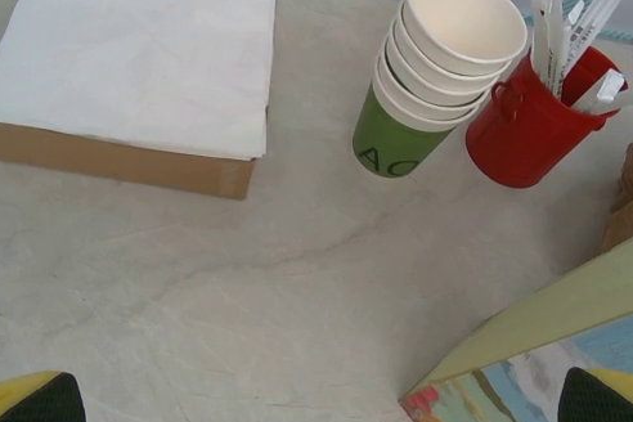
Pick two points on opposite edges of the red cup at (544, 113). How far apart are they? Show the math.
Physical size ≈ 8.4 cm
Opposite edges: (510, 76), (574, 146)
Size in pixels = √((574 - 510)² + (146 - 76)²) = 95 px
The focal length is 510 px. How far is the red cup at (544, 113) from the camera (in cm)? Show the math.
Depth = focal length · physical size / size in pixels = 510 · 8.4 / 95 = 45.1 cm
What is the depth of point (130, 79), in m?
0.382
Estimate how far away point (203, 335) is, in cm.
36.5
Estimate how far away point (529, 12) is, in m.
0.670
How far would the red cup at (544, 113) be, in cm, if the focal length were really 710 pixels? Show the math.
Depth = focal length · physical size / size in pixels = 710 · 8.4 / 95 = 62.8 cm
